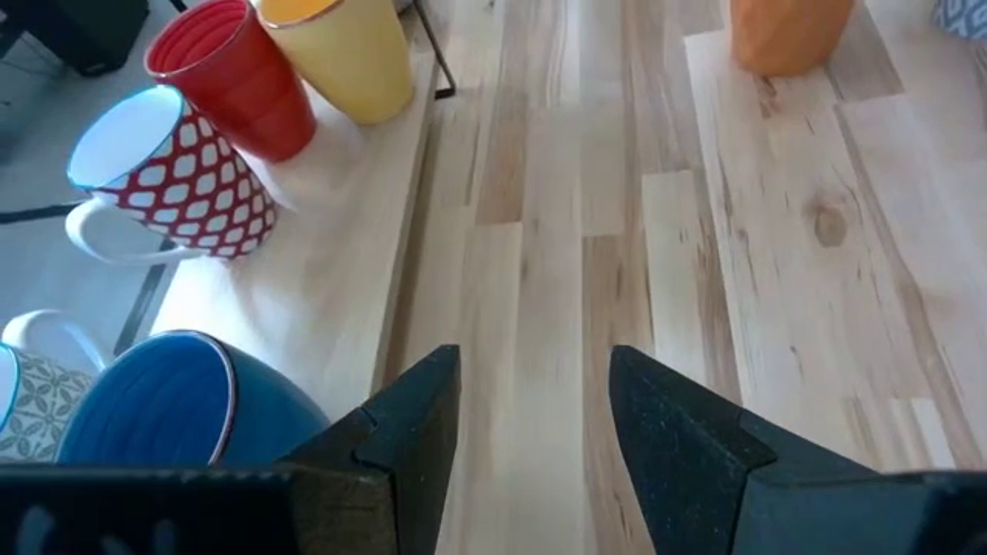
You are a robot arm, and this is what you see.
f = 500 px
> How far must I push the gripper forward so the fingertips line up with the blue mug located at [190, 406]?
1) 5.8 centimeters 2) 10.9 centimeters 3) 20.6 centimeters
2
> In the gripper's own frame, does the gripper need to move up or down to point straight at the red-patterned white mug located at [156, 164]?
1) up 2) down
1
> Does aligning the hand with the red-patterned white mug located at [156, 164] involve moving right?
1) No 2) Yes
1
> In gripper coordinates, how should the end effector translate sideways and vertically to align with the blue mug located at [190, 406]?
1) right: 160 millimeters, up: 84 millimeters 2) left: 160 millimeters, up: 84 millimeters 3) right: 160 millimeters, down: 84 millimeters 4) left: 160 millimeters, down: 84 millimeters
4
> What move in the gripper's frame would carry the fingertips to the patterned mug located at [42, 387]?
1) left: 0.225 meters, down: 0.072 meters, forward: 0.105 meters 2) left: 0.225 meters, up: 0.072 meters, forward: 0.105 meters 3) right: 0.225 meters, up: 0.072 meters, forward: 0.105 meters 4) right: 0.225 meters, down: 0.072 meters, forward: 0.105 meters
1
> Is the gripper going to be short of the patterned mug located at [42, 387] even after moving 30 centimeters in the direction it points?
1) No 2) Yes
1
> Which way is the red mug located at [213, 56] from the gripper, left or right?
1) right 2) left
2
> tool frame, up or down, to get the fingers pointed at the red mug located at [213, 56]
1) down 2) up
2
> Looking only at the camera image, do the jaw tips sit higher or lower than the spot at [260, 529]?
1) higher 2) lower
1
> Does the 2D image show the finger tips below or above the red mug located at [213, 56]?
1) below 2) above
1
